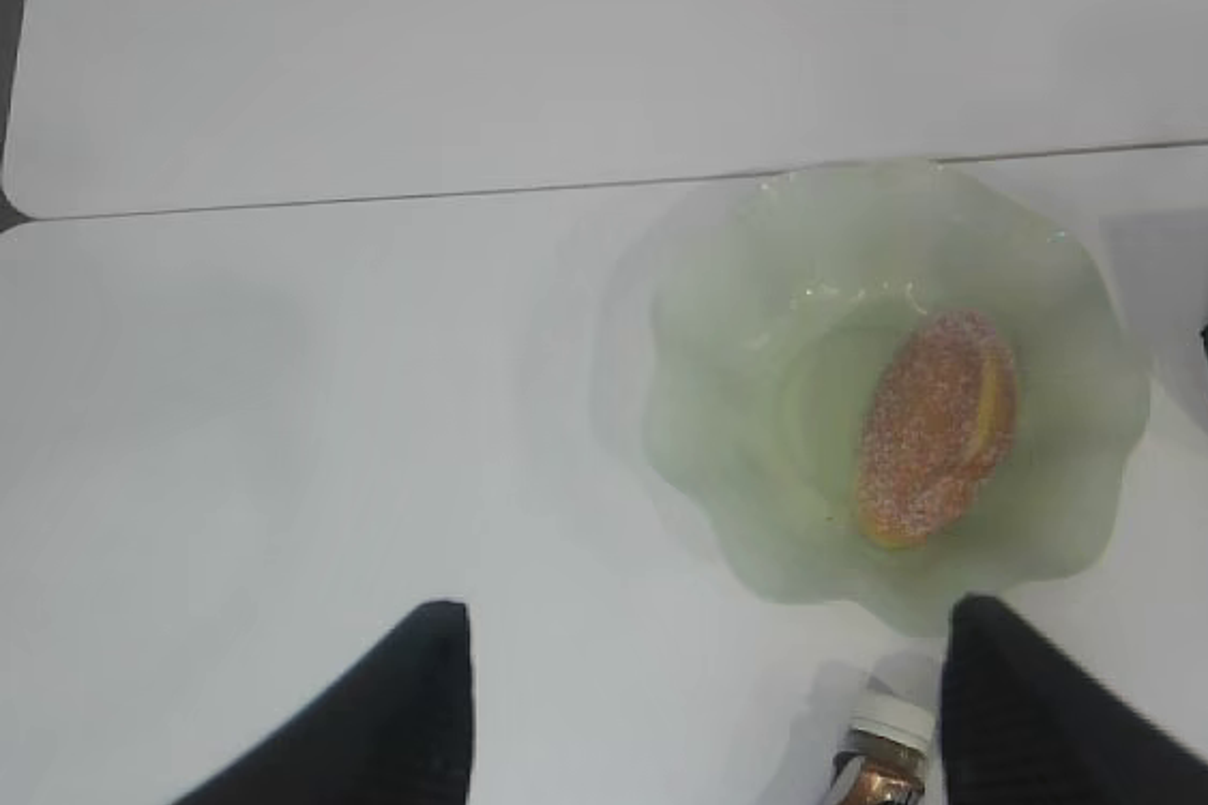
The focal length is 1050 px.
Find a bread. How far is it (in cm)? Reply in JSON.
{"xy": [940, 415], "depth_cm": 44.5}
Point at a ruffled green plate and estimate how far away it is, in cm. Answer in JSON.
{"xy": [784, 312], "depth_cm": 51.9}
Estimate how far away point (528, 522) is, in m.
0.498
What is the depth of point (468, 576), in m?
0.490
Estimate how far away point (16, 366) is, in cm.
52.7
